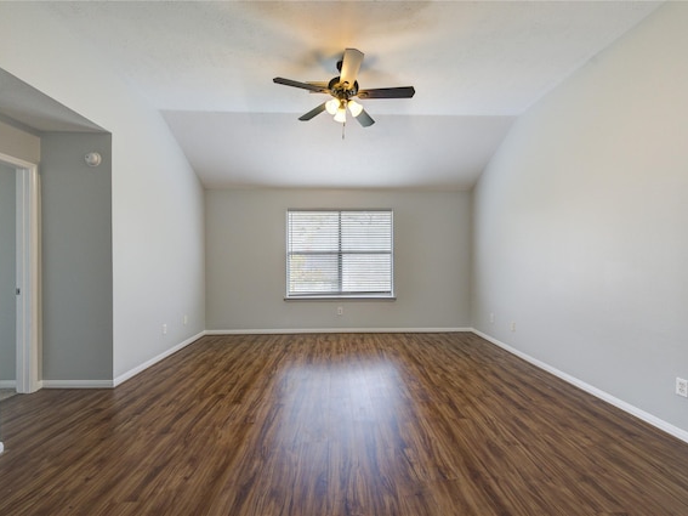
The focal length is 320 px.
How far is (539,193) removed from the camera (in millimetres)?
3640

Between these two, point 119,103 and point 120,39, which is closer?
point 120,39

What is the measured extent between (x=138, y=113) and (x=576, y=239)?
466 centimetres

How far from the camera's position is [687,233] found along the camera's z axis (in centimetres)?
212

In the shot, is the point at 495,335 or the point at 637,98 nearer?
the point at 637,98

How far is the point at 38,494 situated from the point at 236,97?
3.56 metres

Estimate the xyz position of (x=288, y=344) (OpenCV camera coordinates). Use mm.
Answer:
(-808, 1244, 4578)

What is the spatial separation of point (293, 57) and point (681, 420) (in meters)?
3.98

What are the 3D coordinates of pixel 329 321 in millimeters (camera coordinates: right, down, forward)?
(-246, 1050, 5287)

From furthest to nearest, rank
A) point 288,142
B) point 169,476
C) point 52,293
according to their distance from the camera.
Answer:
point 288,142 > point 52,293 > point 169,476

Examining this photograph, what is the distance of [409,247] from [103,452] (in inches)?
177

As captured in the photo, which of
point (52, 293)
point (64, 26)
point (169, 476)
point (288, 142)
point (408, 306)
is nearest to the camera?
point (169, 476)

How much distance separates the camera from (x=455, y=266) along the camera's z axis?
5.39 m

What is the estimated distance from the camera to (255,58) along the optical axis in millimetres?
2822

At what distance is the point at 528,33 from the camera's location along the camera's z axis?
8.32 ft

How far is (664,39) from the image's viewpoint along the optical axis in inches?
88.4

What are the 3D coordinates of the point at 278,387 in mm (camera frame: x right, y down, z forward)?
(-616, 1218, 2974)

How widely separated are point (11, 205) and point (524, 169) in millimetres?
5438

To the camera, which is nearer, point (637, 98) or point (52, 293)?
point (637, 98)

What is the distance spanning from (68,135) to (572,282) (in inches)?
197

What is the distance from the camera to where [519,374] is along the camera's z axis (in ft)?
11.0

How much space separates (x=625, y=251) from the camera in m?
2.57

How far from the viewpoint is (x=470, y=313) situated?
211 inches
